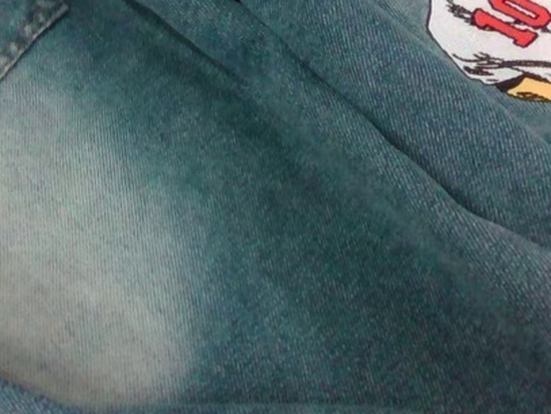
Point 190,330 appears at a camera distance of 0.24 m.
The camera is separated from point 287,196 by 0.26 m.
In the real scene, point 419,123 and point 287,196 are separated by 0.05 m, point to point.
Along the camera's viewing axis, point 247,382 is 0.23 m out.
